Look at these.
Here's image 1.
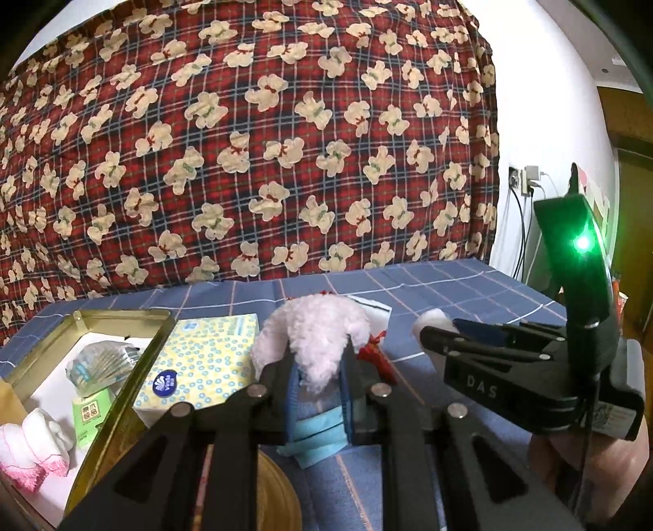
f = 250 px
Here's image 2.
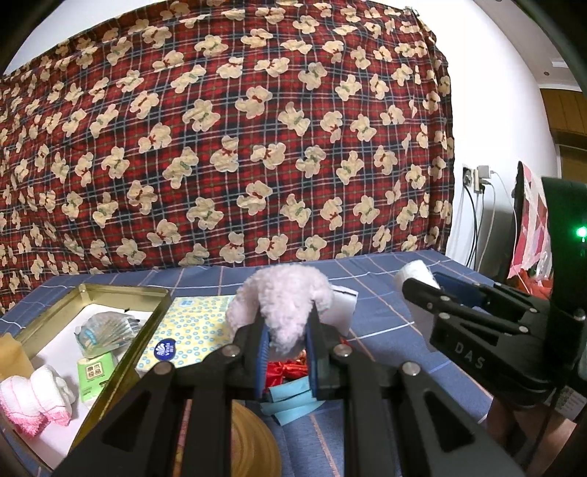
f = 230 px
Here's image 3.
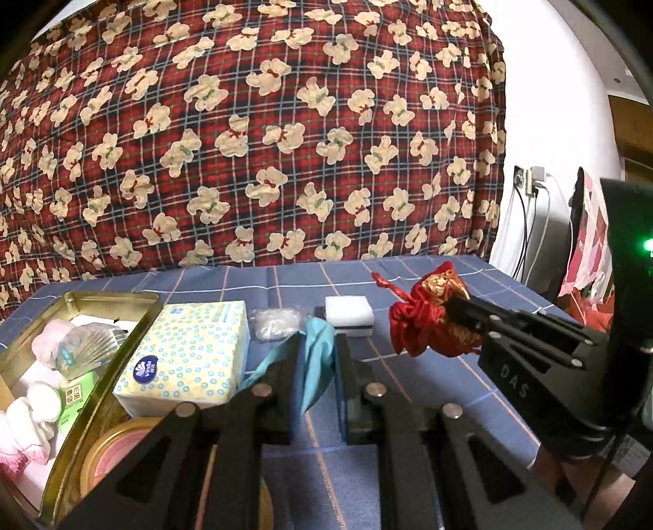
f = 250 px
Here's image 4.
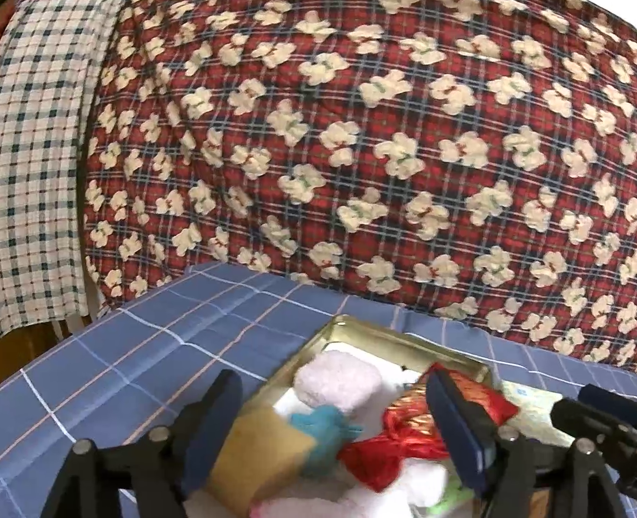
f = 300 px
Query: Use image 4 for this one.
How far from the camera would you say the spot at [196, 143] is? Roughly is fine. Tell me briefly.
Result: About 520 mm from the camera.
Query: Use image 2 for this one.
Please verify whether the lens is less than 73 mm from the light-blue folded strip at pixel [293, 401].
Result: no
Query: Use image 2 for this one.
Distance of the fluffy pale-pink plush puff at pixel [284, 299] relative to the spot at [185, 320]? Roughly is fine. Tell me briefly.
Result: About 151 mm apart.
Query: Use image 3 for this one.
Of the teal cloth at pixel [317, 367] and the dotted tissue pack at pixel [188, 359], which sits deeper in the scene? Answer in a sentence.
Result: The dotted tissue pack lies farther out.
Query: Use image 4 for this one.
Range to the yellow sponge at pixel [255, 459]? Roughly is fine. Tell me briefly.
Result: About 126 mm.
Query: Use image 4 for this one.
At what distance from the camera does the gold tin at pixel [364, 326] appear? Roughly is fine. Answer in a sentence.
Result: It's 340 mm away.
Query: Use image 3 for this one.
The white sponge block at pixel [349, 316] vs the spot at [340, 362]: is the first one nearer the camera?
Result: no
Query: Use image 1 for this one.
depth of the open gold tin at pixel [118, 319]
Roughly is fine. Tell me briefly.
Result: About 254 mm.
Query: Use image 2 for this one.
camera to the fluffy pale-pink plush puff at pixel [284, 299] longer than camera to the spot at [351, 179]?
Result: no
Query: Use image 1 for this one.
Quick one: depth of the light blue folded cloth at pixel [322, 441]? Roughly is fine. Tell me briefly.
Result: About 147 mm.
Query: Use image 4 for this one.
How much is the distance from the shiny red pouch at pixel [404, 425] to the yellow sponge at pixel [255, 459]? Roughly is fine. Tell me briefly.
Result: Around 92 mm, point to point.
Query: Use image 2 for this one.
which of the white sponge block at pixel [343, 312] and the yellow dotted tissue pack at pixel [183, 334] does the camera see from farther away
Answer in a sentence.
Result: The white sponge block is deeper.
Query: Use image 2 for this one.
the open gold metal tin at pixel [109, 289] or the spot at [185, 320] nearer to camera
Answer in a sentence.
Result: It looks like the spot at [185, 320] is nearer.
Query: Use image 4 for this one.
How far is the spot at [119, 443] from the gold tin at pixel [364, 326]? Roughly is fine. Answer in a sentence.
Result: It's about 291 mm.
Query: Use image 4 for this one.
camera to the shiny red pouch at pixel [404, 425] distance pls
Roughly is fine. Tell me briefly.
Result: Depth: 154 mm.
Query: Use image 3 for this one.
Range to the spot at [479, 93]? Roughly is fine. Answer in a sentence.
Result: It's roughly 416 mm from the lens.
